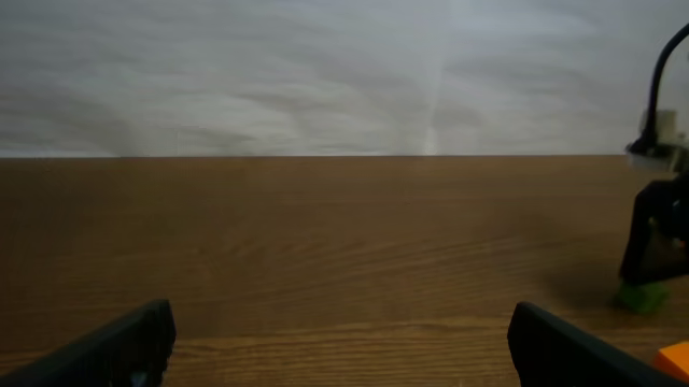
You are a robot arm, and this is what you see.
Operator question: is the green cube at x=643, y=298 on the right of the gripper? Yes.
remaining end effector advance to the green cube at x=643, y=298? 20.4cm.
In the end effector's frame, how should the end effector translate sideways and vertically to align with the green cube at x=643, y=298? Right 28.6cm, down 16.7cm.
